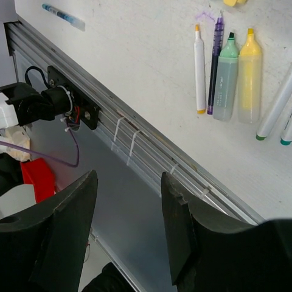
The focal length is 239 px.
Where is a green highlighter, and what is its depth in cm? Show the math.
Pixel: (225, 80)
Opposite edges: (222, 120), (231, 32)
Apparent size = √((231 − 222)² + (120 − 32)²) = 88 px
Physical size ≈ 10.3 cm
Depth = focal length × physical size / apparent size = 239 × 10.3 / 88 = 28.0 cm
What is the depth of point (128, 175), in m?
0.544
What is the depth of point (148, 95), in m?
0.397
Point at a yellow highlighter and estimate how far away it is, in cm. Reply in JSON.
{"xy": [249, 75], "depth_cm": 26.0}
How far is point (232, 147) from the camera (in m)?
0.327
